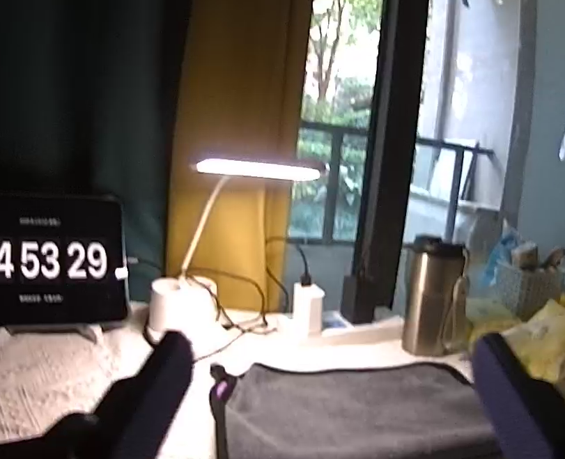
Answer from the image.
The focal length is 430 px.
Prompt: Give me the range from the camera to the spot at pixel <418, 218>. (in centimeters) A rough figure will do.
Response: 268 cm

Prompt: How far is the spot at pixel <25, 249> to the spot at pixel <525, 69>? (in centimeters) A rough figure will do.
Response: 256 cm

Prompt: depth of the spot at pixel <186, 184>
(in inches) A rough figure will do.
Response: 22 in

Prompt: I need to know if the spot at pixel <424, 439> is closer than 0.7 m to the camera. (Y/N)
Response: Y

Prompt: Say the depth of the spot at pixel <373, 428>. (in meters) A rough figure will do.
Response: 0.38 m

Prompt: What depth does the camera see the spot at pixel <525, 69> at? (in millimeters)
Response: 2088 mm

